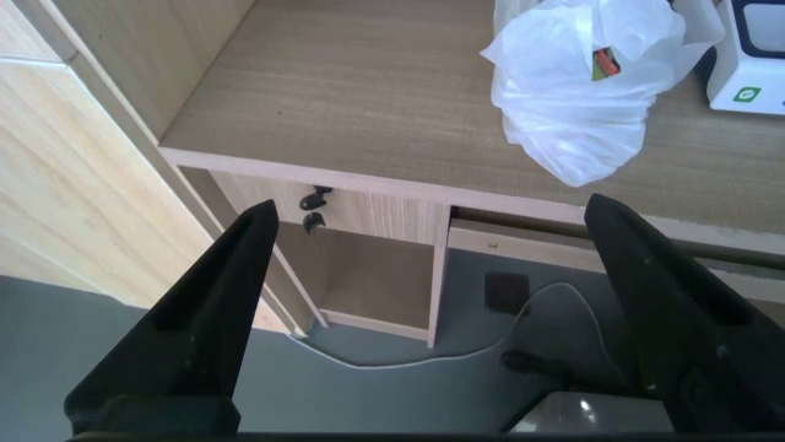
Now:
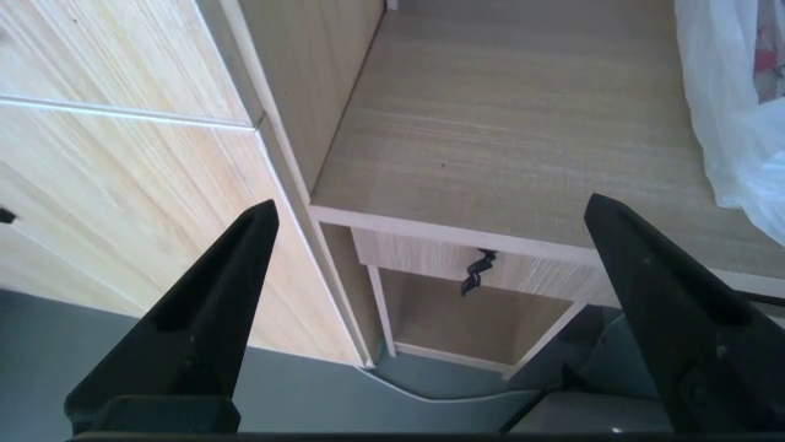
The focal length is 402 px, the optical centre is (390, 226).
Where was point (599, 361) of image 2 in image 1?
[520, 330]
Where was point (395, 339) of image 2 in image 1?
[319, 306]
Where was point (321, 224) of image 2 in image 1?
[181, 167]
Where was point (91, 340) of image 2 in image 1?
[40, 315]
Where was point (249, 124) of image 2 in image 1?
[59, 60]
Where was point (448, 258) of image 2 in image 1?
[294, 197]
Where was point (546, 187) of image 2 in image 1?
[364, 129]
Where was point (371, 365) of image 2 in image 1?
[301, 334]
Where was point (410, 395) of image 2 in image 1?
[338, 362]
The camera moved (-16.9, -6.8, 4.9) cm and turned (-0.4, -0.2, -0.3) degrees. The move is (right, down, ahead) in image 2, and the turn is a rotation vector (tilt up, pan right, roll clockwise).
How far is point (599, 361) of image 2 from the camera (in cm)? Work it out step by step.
In image 1: (520, 330)
Lens distortion: small
With the camera's turn undone = (520, 330) rotated by (0.4, 0.2, 0.3) degrees = (521, 328)
Disparity in x = 521 - 599 = -78 px
Pixels from centre = 521 - 390 = 131 px
Depth = (focal length × move right - pixels from centre × move ahead) / disparity = (402 × (-16.9) - 131 × 4.9) / (-78) = (-6793.8 - 641.9) / (-78) = -7435.7 / (-78) = 95.3 cm
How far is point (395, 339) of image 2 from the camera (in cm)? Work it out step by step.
In image 1: (319, 306)
Lens distortion: small
With the camera's turn undone = (319, 306) rotated by (0.4, 0.2, 0.3) degrees = (320, 303)
Disparity in x = 320 - 395 = -75 px
Pixels from centre = 320 - 390 = -70 px
Depth = (focal length × move right - pixels from centre × move ahead) / disparity = (402 × (-16.9) - (-70) × 4.9) / (-75) = (-6793.8 - (-343)) / (-75) = -6450.8 / (-75) = 86.0 cm
